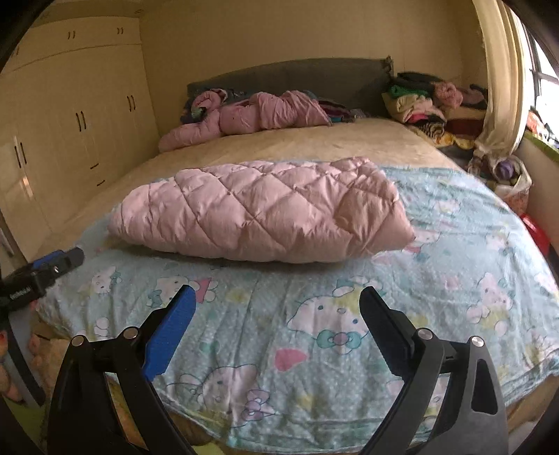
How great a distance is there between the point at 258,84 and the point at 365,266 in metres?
2.140

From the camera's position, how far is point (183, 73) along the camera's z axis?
1.921m

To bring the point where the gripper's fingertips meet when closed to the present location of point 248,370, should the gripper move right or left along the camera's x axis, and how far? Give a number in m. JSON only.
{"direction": "left", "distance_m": 0.034}

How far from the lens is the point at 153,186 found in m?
0.455

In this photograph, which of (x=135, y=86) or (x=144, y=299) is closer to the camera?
(x=144, y=299)

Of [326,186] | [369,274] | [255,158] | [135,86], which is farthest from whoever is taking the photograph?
[135,86]

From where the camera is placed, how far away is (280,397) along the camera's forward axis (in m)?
0.168

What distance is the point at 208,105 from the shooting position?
4.900 ft

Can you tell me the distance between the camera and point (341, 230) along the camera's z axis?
0.828 feet

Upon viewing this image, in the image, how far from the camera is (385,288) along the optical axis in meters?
0.252

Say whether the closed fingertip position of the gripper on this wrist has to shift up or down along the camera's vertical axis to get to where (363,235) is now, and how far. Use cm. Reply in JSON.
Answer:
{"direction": "up", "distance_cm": 3.1}

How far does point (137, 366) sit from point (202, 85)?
2607 millimetres

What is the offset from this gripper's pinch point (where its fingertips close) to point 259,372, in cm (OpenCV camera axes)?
(-2.1, 11.6, 6.4)

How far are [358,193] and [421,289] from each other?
162mm

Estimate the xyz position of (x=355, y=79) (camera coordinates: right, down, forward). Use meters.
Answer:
(0.719, -1.404, 1.542)

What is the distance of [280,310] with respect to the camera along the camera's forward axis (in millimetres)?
255

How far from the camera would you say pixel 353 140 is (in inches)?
36.81

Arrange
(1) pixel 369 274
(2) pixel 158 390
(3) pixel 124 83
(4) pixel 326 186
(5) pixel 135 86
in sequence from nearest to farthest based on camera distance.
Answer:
(2) pixel 158 390, (1) pixel 369 274, (4) pixel 326 186, (3) pixel 124 83, (5) pixel 135 86

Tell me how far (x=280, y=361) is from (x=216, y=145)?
1.332 m

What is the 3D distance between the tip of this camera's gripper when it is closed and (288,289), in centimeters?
15.8

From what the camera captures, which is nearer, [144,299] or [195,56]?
[144,299]

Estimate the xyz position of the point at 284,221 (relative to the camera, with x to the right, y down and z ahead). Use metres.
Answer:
(0.009, -0.011, 0.274)

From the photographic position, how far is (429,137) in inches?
46.12

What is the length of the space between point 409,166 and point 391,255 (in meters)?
0.471

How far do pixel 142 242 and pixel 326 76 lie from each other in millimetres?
2058

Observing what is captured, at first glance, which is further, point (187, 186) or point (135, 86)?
point (135, 86)

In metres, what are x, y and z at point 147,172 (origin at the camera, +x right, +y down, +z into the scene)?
(-0.765, -0.338, 1.057)
